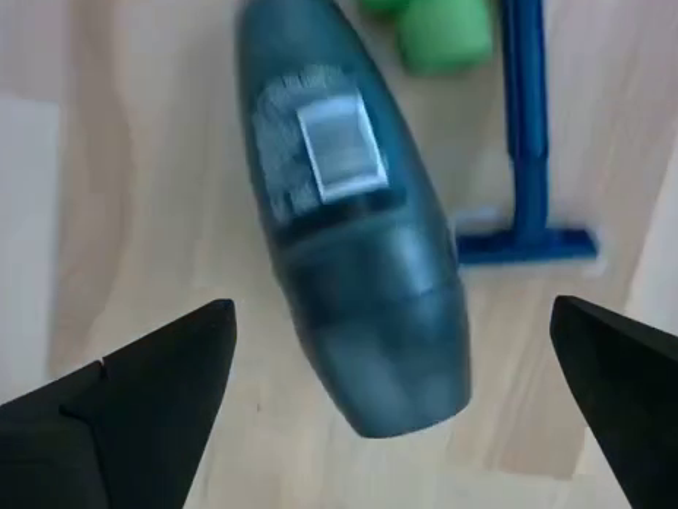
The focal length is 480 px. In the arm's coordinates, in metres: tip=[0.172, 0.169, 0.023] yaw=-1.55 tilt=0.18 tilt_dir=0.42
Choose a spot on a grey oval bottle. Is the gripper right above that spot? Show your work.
Grey oval bottle: pixel (351, 253)
Where the gripper would land: (406, 324)
Gap right in the picture ≈ -0.012 m
Gap up in the picture ≈ 0.018 m
Picture right, in the arm's axes = (cos(yaw), sin(yaw)) = (cos(-1.55), sin(-1.55)) = (0.021, -1.000)
Picture up, in the arm's axes = (-sin(yaw), cos(yaw)) = (1.000, 0.021)
Move = gap right × picture right + gap up × picture up = -0.012 × (0.021, -1.000) + 0.018 × (1.000, 0.021) = (0.018, 0.012) m
Target = tip + move = (0.172, 0.169) + (0.018, 0.012) = (0.190, 0.181) m
Distance to move = √(0.018² + 0.012²) = 0.022 m
Lined up (within 0.02 m)? 0.022 ≥ 0.02, so no
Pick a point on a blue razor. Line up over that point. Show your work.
Blue razor: pixel (525, 129)
Where the gripper would land: (406, 324)
Gap right in the picture ≈ 0.032 m
Gap up in the picture ≈ 0.045 m
Picture right, in the arm's axes = (cos(yaw), sin(yaw)) = (cos(-1.55), sin(-1.55)) = (0.021, -1.000)
Picture up, in the arm's axes = (-sin(yaw), cos(yaw)) = (1.000, 0.021)
Move = gap right × picture right + gap up × picture up = 0.032 × (0.021, -1.000) + 0.045 × (1.000, 0.021) = (0.046, -0.031) m
Target = tip + move = (0.172, 0.169) + (0.046, -0.031) = (0.218, 0.138) m
Distance to move = √(0.046² + (-0.031)²) = 0.055 m
Already lined up (within 0.02 m)? 0.055 ≥ 0.02, so no
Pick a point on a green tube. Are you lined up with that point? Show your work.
Green tube: pixel (424, 16)
Where the gripper would land: (406, 324)
Gap right in the picture ≈ 0.003 m
Gap up in the picture ≈ 0.072 m
Picture right, in the arm's axes = (cos(yaw), sin(yaw)) = (cos(-1.55), sin(-1.55)) = (0.021, -1.000)
Picture up, in the arm's axes = (-sin(yaw), cos(yaw)) = (1.000, 0.021)
Move = gap right × picture right + gap up × picture up = 0.003 × (0.021, -1.000) + 0.072 × (1.000, 0.021) = (0.072, -0.001) m
Target = tip + move = (0.172, 0.169) + (0.072, -0.001) = (0.244, 0.168) m
Distance to move = √(0.072² + (-0.001)²) = 0.072 m
Lined up (within 0.02 m)? 0.072 ≥ 0.02, so no
